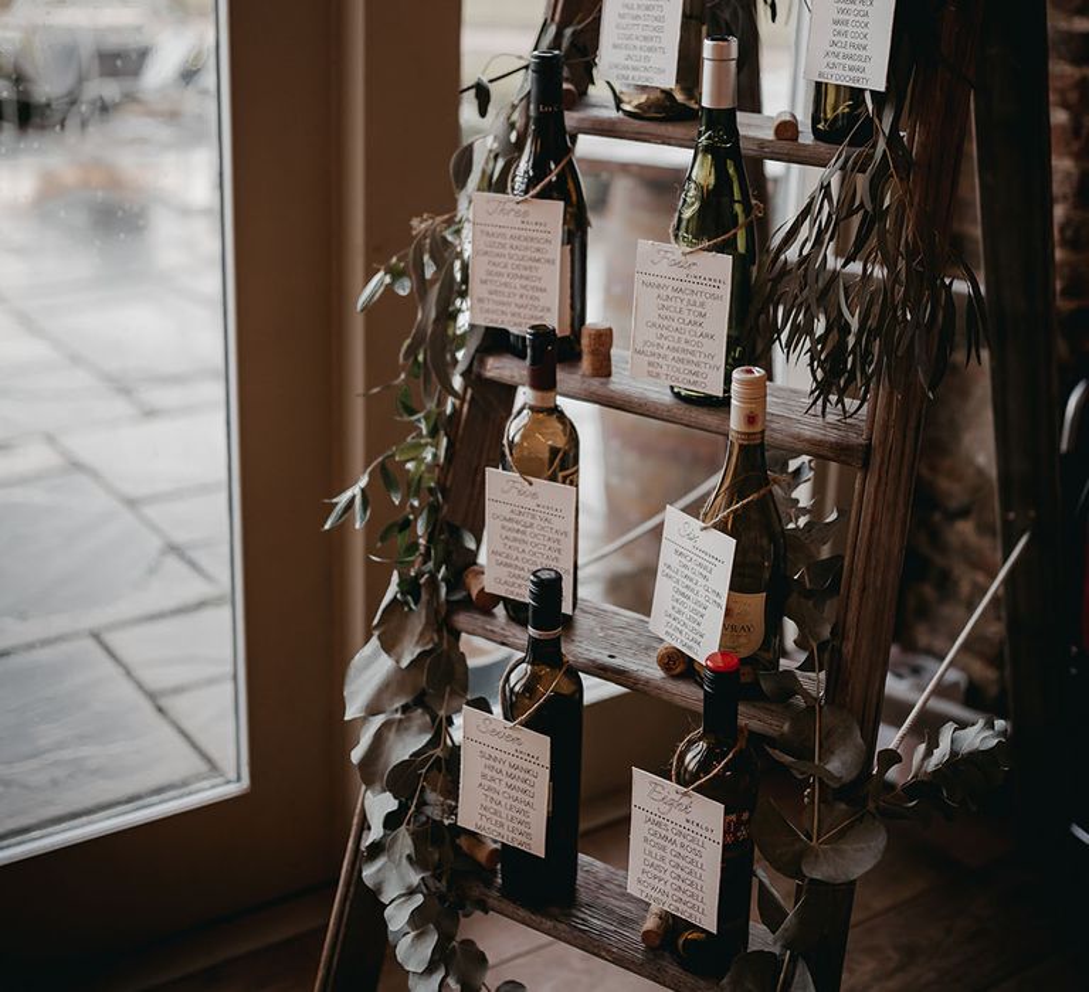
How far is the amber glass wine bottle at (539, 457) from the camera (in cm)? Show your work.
Endpoints: (528, 329), (526, 622)
Physical size ≈ 31.1 cm
Apparent size = √((528 - 526)² + (622 - 329)²) = 293 px
Focal length ≈ 1440 px
Depth = focal length · physical size / apparent size = 1440 · 31.1 / 293 = 152.8 cm
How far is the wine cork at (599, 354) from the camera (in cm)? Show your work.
Endpoints: (596, 323), (596, 378)
Physical size ≈ 5.5 cm
Apparent size = 378 - 323 = 55 px
Depth = focal length · physical size / apparent size = 1440 · 5.5 / 55 = 144.0 cm
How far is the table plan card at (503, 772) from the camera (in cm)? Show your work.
Endpoints: (465, 706), (542, 857)
Physical size ≈ 17.6 cm
Apparent size = √((542 - 465)² + (857 - 706)²) = 169 px
Depth = focal length · physical size / apparent size = 1440 · 17.6 / 169 = 150.0 cm
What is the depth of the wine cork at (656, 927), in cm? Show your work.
Endpoints: (664, 910), (648, 948)
Physical size ≈ 4.2 cm
Apparent size = √((664 - 648)² + (948 - 910)²) = 41 px
Depth = focal length · physical size / apparent size = 1440 · 4.2 / 41 = 147.5 cm
